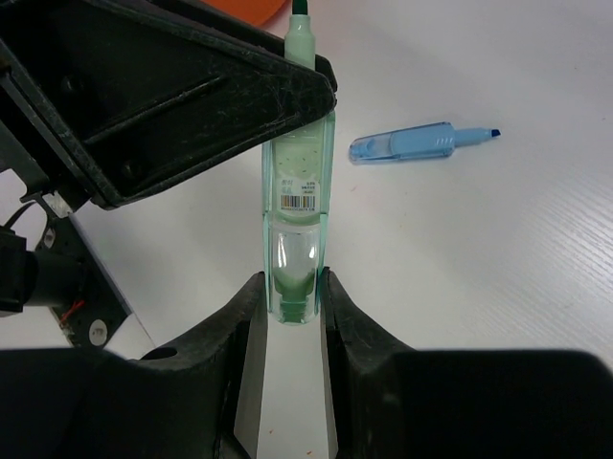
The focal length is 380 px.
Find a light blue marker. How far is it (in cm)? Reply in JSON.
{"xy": [433, 141], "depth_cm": 28.6}
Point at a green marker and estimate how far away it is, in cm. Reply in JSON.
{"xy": [297, 160], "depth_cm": 13.4}
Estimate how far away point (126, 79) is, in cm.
11.8
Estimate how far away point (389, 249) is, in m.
0.301
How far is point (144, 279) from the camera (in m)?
0.421
